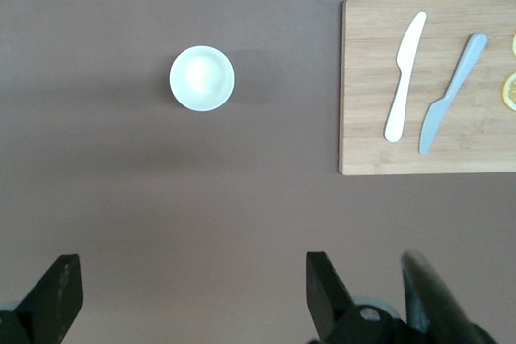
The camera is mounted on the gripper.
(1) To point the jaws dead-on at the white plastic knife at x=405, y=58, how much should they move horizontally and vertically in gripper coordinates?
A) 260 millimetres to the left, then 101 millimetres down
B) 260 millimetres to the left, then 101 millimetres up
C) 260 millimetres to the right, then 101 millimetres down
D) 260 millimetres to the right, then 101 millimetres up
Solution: D) 260 millimetres to the right, then 101 millimetres up
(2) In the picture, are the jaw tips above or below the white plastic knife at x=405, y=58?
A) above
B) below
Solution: B) below
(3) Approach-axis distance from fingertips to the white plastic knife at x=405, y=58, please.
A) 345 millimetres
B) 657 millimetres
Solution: A) 345 millimetres
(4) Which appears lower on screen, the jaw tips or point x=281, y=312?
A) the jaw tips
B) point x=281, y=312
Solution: B) point x=281, y=312
